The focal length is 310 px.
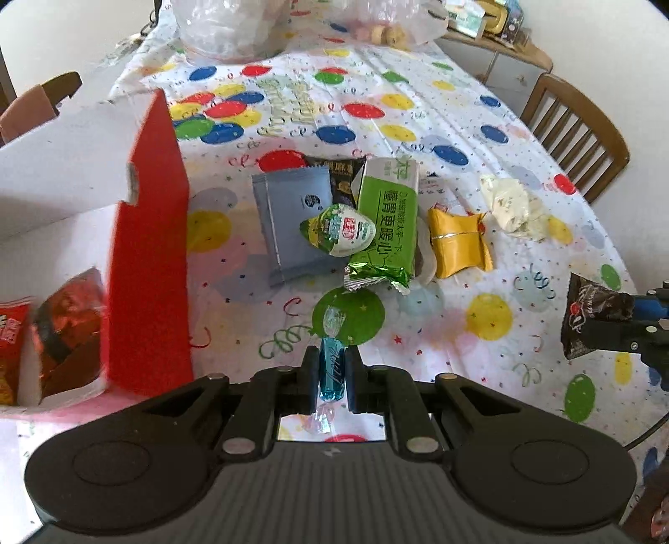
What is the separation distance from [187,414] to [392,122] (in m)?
0.371

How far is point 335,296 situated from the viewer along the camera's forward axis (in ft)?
0.725

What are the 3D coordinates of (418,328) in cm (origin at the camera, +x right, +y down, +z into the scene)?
(6.1, 3.5, 21.5)

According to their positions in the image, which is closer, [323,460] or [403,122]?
[323,460]

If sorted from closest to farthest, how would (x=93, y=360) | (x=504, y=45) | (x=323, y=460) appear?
(x=323, y=460) → (x=93, y=360) → (x=504, y=45)

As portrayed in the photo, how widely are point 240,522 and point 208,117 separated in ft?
1.266

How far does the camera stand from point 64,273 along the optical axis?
19.9 centimetres

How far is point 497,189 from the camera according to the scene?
261 millimetres

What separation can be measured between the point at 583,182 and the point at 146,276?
1.121m

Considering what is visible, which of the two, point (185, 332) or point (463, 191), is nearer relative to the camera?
point (185, 332)

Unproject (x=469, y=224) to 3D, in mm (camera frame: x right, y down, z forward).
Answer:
(112, -44, 234)

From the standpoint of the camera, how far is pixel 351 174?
238 mm

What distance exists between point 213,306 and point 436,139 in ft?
1.007

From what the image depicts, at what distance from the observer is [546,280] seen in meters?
0.252

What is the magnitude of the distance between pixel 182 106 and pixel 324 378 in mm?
384

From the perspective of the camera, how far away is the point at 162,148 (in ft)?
0.573

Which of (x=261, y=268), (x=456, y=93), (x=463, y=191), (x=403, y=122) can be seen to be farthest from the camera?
(x=456, y=93)

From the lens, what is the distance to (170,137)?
7.55 inches

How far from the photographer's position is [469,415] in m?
0.069

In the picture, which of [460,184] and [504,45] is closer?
[460,184]

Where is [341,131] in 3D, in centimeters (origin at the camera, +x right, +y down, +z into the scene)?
(1.1, -16.3, 31.9)

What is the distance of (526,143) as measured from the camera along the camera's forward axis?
37.7cm

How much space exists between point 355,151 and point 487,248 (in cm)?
16.2
